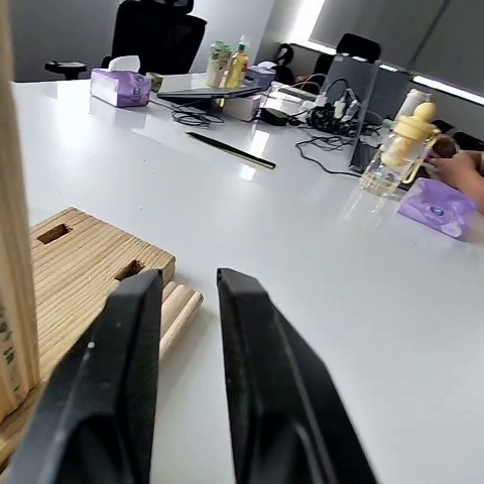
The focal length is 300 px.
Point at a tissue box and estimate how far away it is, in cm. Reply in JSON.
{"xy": [120, 88], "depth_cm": 72.3}
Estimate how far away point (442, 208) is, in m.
0.585
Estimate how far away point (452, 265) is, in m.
0.500
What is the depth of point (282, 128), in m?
0.972
